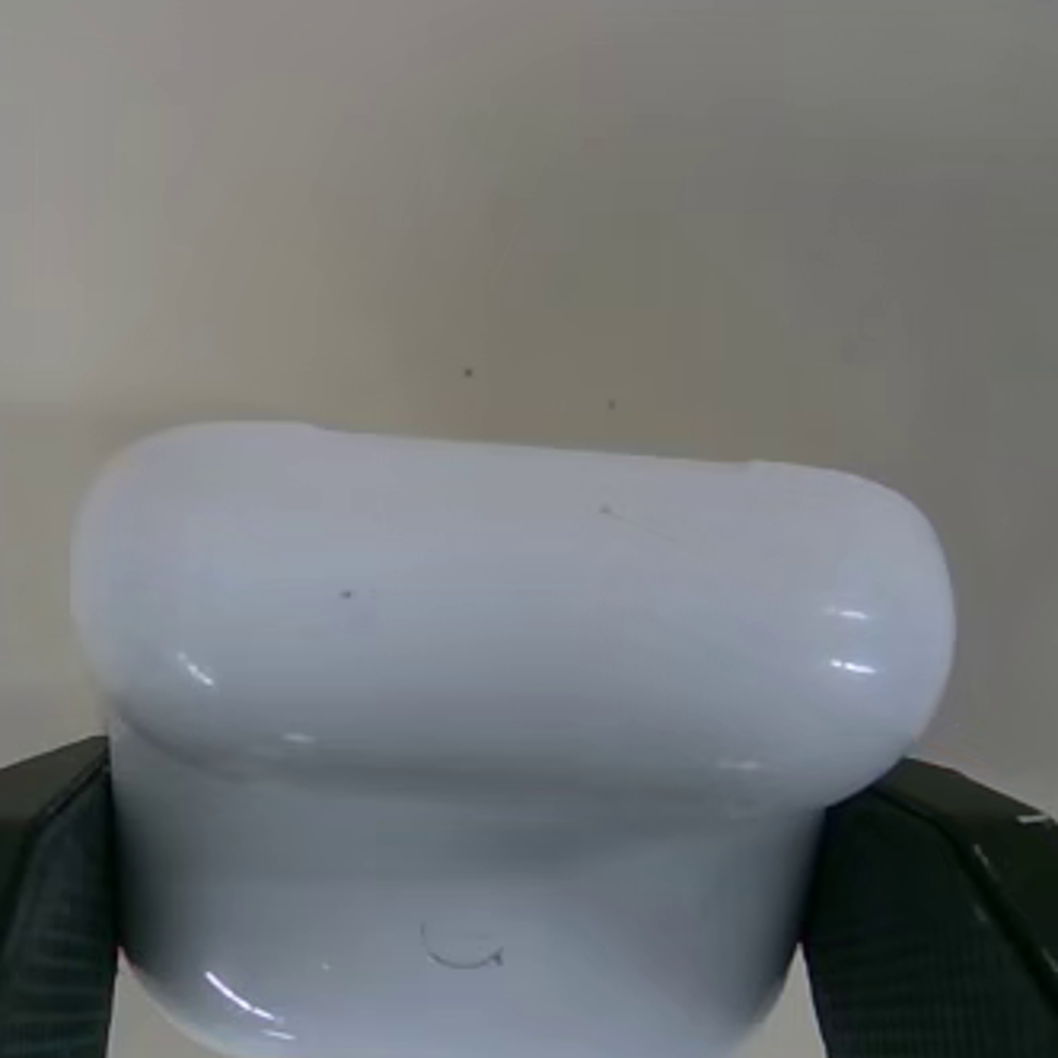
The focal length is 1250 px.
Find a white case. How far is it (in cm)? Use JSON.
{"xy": [505, 744], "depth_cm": 7.6}
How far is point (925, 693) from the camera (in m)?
0.076
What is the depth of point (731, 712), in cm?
7.4
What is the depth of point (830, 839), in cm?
8.8
